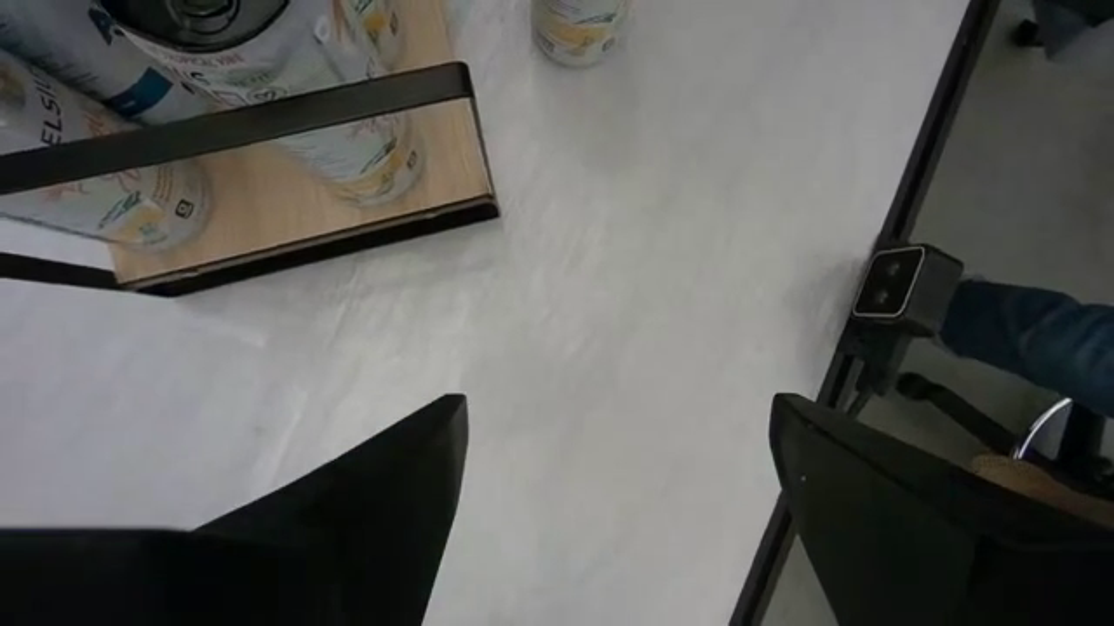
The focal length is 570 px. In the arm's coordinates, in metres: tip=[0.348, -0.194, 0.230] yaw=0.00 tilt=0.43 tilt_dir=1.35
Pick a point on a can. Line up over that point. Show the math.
Can: at (60, 33)
Spot straight below the gripper: (540, 377)
Offset right in the picture: about -0.188 m
Offset up in the picture: about 0.134 m
Picture right, in the arm's axes = (cos(yaw), sin(yaw)) = (cos(0.00), sin(0.00)) = (1.000, 0.000)
Picture up, in the arm's axes = (-sin(yaw), cos(yaw)) = (0.000, 1.000)
Move = offset right * picture right + offset up * picture up = -0.188 * (1.000, 0.000) + 0.134 * (0.000, 1.000) = (-0.188, 0.134) m
New position = tip + move = (0.348, -0.194) + (-0.188, 0.134) = (0.160, -0.060) m
Length of the move = sqrt((-0.188)^2 + 0.134^2) = 0.231 m
Lined up to begin with (within 0.02 m)? 0.231 >= 0.02, so no
